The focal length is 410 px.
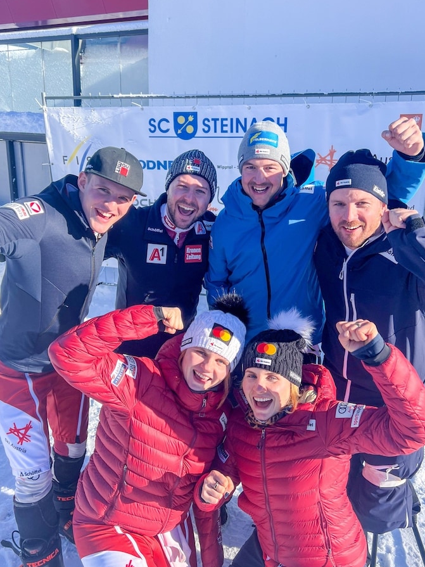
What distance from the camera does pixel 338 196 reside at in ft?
6.33

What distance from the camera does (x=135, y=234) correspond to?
2.43 m

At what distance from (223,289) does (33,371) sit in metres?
1.13

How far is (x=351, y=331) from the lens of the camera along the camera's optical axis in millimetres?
1478

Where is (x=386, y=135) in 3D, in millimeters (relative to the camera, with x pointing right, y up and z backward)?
(865, 736, -2032)

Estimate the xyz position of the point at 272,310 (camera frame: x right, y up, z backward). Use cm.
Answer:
(33, -15, -227)

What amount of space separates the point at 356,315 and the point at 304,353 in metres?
0.31

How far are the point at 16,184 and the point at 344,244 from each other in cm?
776

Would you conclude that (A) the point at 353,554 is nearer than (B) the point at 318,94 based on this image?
Yes

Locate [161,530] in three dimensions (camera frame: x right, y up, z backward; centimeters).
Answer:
(-24, -118, -197)

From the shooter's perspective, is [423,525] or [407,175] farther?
[423,525]

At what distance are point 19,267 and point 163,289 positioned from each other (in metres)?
0.79

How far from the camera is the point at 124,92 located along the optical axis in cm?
849

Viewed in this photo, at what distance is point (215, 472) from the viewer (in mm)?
1838

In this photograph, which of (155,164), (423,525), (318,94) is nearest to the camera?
(423,525)

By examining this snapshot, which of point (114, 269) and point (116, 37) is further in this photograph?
point (116, 37)

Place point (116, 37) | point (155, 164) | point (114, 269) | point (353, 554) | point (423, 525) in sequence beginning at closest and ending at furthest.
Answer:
point (353, 554) → point (423, 525) → point (155, 164) → point (114, 269) → point (116, 37)

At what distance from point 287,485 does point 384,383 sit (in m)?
0.68

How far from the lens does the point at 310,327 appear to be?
2088 millimetres

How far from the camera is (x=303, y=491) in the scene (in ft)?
6.01

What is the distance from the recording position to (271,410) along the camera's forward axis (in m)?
1.86

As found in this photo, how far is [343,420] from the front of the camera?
1.80m

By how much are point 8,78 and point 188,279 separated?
34.3 feet
